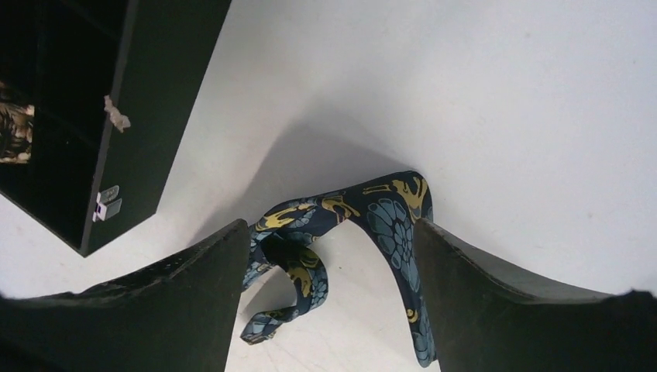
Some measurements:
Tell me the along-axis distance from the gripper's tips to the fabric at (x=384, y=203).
Around 3.4 centimetres.
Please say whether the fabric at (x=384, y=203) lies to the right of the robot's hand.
Yep.
